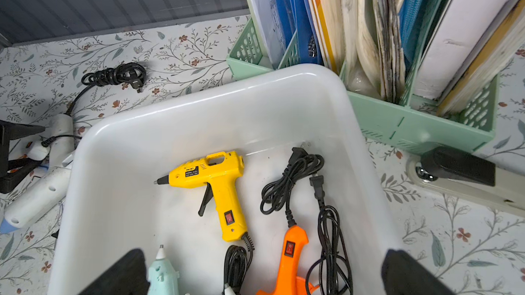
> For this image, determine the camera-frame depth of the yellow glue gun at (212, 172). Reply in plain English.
I'd say 0.344 metres.
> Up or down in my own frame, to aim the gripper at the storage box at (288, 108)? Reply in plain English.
To aim directly at the storage box at (288, 108), the end effector must shift, in its own frame, down.
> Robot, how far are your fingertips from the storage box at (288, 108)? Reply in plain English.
About 0.233 metres from the storage box at (288, 108).
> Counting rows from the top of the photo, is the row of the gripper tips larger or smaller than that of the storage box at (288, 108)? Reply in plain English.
The row number is larger for the gripper tips.
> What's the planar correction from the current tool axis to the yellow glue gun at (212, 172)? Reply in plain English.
It's 0.081 metres to the left and 0.125 metres down in the gripper's frame.
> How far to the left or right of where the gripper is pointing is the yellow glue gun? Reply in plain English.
I'd say 0.081 metres to the left.
